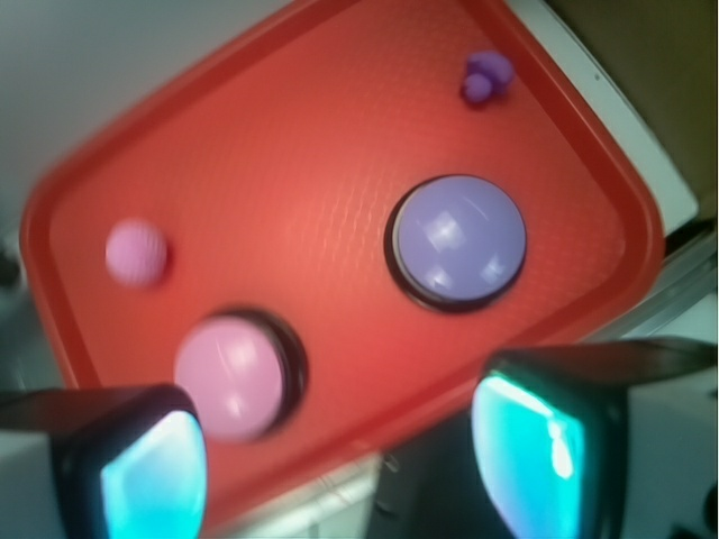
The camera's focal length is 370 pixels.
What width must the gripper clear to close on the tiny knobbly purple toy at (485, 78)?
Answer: 1.2 in.
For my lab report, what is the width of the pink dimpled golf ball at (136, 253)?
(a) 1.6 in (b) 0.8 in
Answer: a
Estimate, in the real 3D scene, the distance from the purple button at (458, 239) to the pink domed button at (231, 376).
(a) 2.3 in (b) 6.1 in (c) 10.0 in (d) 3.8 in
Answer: b
